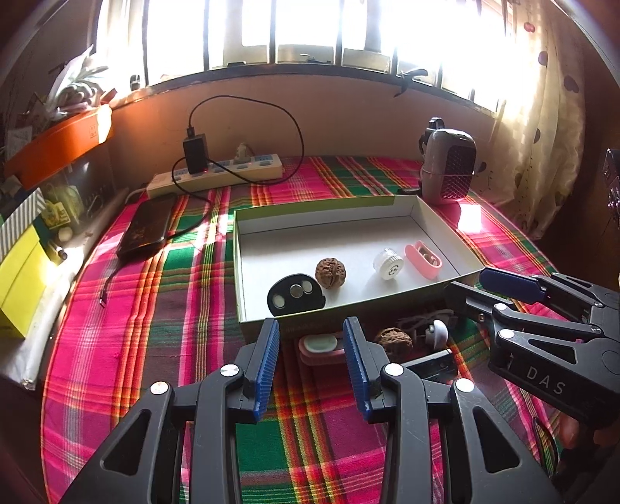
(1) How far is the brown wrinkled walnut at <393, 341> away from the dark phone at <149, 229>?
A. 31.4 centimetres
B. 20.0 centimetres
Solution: A.
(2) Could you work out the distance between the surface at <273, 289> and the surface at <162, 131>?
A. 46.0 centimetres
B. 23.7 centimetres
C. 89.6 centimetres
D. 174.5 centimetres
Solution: A.
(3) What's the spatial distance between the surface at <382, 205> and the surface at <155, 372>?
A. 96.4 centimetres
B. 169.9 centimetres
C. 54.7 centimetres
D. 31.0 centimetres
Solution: D.
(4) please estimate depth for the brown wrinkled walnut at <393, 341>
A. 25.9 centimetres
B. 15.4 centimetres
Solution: B.
